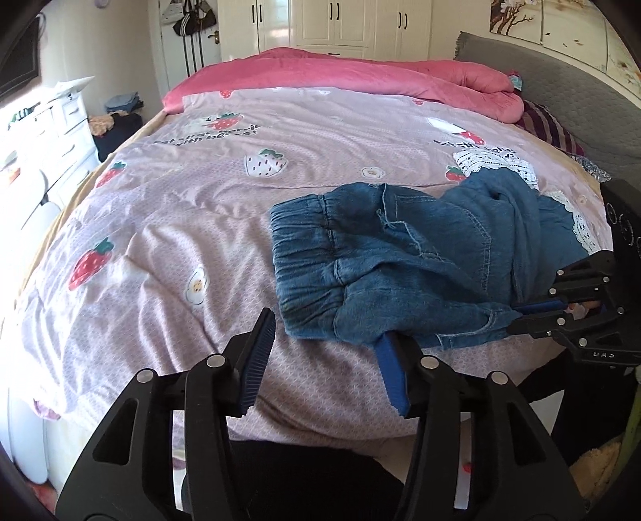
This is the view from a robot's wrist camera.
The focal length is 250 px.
> Let me know the depth of pixel column 352, row 211. A rough figure will do. Tell me briefly.
17 centimeters or so.
> What's nearer the camera in this picture, pixel column 400, row 204 or pixel column 243, row 419? Tell me briefly.
Pretty sure it's pixel column 243, row 419.
> Which sits further from the lens, pixel column 124, row 364 or pixel column 462, row 226? Tell me briefly.
It's pixel column 462, row 226.
